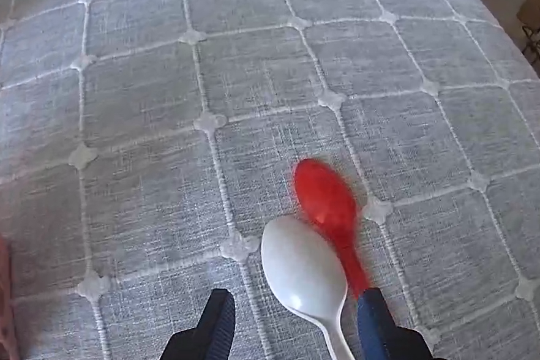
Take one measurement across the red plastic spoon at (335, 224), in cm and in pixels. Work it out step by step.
True span ~ 2.3 cm
Edge pixels: (320, 234), (358, 210)
Apparent span = sqrt((358 - 320)**2 + (234 - 210)**2) = 45 px
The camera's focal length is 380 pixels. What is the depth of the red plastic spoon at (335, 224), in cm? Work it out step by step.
Distance from the camera = focal length * true span / apparent span = 380 * 2.3 / 45 = 19.4 cm
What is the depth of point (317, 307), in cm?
16.0
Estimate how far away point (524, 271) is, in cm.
19.0
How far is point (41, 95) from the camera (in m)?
0.19
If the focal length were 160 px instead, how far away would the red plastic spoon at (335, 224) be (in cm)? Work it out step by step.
Distance from the camera = focal length * true span / apparent span = 160 * 2.3 / 45 = 8.2 cm
